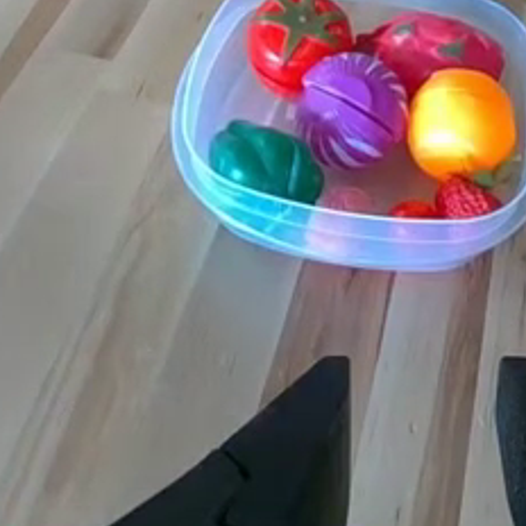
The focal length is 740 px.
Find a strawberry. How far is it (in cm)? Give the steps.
Location: (463, 200)
Endpoints: (436, 198), (495, 198)
Size in the image = 495 − 436 = 59 px
Real size ≈ 2.6 cm
Distance from the camera = focal length × real size / size in the image = 740 × 2.6 / 59 = 32.6 cm
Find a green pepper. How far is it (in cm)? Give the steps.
Location: (261, 157)
Endpoints: (211, 142), (323, 179)
Size in the image = √((323 − 211)² + (179 − 142)²) = 118 px
Real size ≈ 5.1 cm
Distance from the camera = focal length × real size / size in the image = 740 × 5.1 / 118 = 32.0 cm
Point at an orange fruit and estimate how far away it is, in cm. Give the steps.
Location: (463, 121)
Endpoints: (409, 124), (513, 124)
Size in the image = 513 − 409 = 104 px
Real size ≈ 4.7 cm
Distance from the camera = focal length × real size / size in the image = 740 × 4.7 / 104 = 33.4 cm
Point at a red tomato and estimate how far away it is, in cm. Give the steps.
Location: (302, 23)
Endpoints: (257, 69), (331, 2)
Size in the image = √((331 − 257)² + (69 − 2)²) = 100 px
Real size ≈ 4.9 cm
Distance from the camera = focal length × real size / size in the image = 740 × 4.9 / 100 = 36.3 cm
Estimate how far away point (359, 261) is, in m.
0.32
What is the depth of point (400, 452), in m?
0.29
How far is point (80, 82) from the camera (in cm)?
38.1
